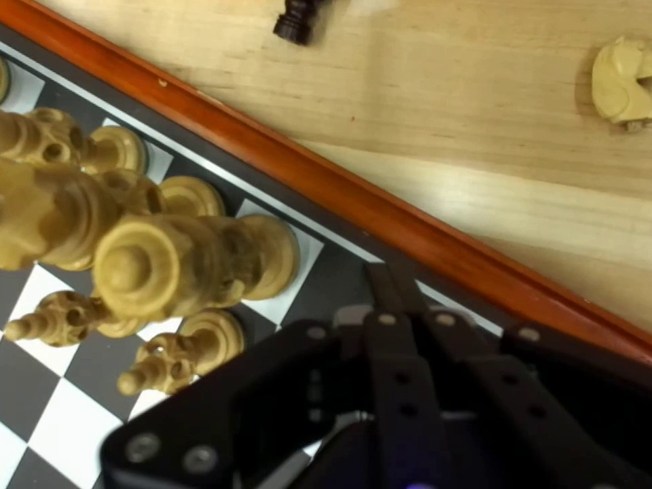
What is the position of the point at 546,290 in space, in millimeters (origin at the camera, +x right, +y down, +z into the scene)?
(85, 18, 197)

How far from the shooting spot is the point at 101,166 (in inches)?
8.07

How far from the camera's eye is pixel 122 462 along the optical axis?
7.7 cm

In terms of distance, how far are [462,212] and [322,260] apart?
0.064m

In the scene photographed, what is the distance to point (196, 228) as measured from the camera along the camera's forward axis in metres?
0.128

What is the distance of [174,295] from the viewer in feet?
0.375

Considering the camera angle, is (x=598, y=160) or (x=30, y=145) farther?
(x=598, y=160)

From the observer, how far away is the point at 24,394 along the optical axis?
9.33 inches

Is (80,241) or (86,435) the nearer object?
(80,241)

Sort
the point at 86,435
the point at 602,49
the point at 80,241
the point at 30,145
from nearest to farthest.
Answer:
1. the point at 80,241
2. the point at 30,145
3. the point at 602,49
4. the point at 86,435

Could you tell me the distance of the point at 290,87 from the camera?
0.231 meters

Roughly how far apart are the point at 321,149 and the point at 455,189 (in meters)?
0.062

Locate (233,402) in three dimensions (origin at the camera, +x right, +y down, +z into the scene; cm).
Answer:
(-1.7, 3.0, 9.3)

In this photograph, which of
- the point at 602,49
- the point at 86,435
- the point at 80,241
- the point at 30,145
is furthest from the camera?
the point at 86,435

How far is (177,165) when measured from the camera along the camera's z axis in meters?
0.221

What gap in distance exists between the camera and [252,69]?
234 millimetres

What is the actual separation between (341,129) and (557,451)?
17.3cm

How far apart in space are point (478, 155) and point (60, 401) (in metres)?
0.224

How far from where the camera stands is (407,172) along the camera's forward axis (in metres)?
0.221

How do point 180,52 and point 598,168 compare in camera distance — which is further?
point 180,52

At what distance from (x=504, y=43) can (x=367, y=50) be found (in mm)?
57

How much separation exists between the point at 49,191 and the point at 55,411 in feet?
0.535

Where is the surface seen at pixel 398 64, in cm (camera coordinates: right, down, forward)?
(3.2, -7.9, 22.1)
